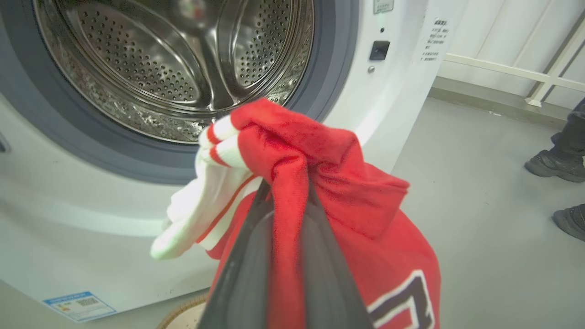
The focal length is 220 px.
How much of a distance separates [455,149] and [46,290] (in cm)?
129.6

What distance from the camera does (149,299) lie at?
0.43m

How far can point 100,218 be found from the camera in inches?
11.09

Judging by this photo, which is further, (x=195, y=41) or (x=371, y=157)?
(x=195, y=41)

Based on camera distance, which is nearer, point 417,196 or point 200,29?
point 200,29

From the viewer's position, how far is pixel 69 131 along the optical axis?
21.9 centimetres

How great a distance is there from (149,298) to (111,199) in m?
0.26

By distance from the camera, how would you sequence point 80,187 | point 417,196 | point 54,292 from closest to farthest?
1. point 80,187
2. point 54,292
3. point 417,196

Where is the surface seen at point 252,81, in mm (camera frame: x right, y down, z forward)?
(-110, -222, 652)

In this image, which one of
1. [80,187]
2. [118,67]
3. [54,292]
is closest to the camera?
[80,187]

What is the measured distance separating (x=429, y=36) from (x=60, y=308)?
2.282ft

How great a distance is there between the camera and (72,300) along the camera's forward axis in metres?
0.35

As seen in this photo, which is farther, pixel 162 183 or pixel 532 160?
pixel 532 160

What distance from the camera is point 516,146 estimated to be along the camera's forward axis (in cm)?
101.1

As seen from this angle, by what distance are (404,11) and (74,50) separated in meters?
0.62

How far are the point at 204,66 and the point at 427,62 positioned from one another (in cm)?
50.8

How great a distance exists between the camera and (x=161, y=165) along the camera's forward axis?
279mm

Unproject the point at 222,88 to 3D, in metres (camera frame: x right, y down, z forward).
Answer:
(-0.193, -0.196, 0.634)

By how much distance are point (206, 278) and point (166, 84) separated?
47.7 centimetres

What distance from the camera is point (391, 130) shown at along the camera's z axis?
0.35 m

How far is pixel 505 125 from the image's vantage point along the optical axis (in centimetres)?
117.2

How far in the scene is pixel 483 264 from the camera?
565 mm

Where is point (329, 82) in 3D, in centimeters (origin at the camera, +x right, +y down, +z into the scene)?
(4.9, -9.7, 28.7)
